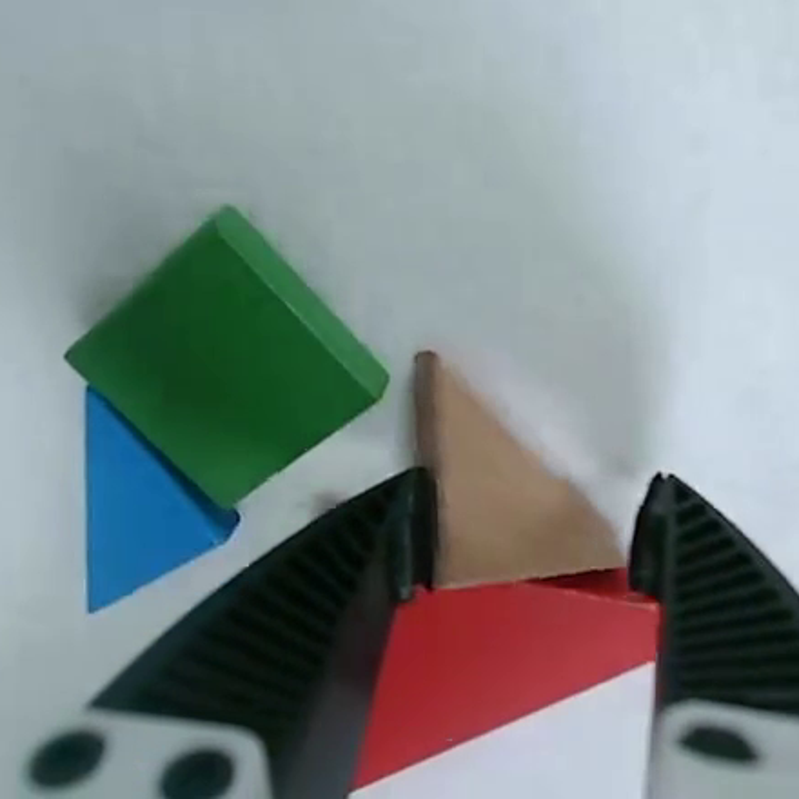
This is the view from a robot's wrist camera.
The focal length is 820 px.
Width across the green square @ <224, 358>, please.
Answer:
3.6 centimeters
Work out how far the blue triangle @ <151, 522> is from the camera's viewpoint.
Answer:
13.8 centimeters
